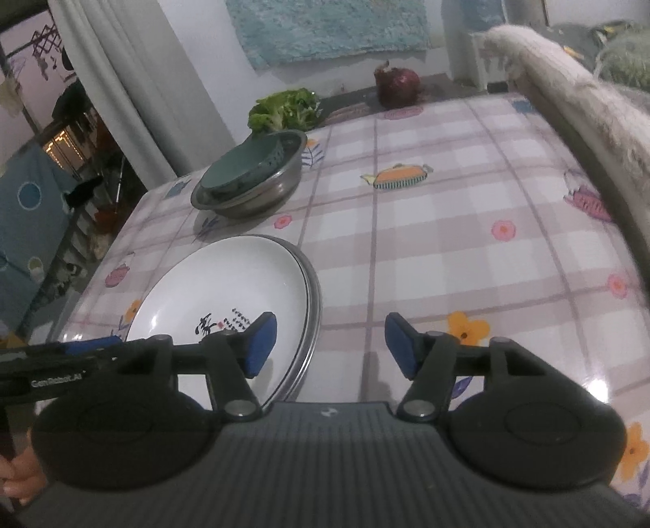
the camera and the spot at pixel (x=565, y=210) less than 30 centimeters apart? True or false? true
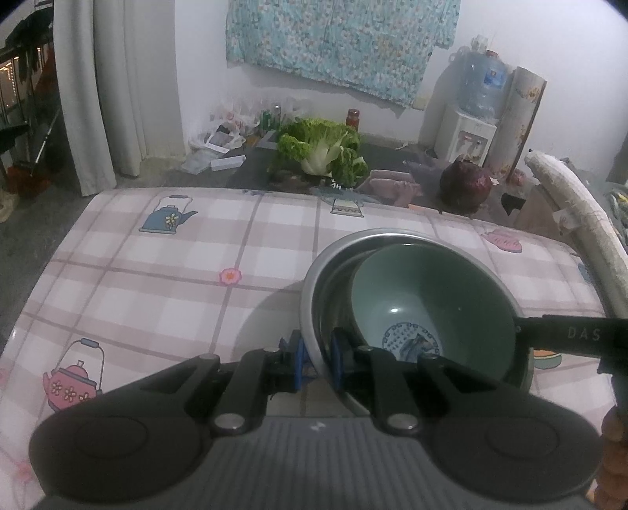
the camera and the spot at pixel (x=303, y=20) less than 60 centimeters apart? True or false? false
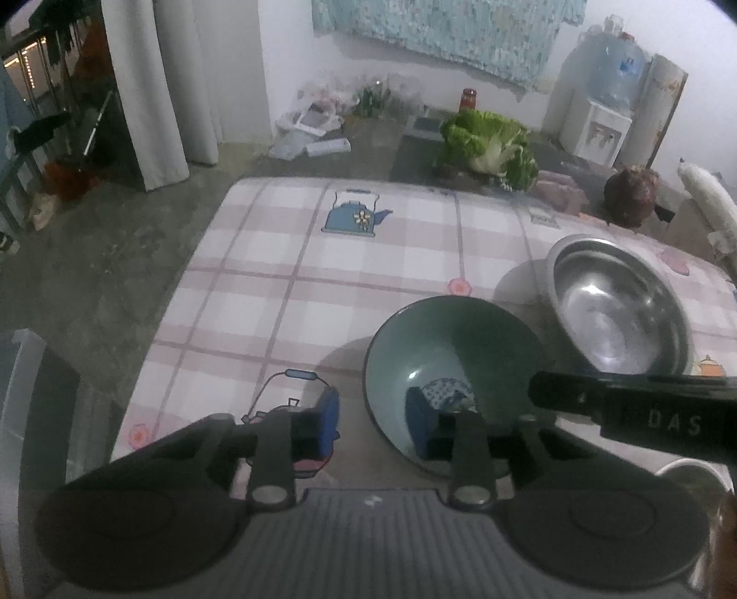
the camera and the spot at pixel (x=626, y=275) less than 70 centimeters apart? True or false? true
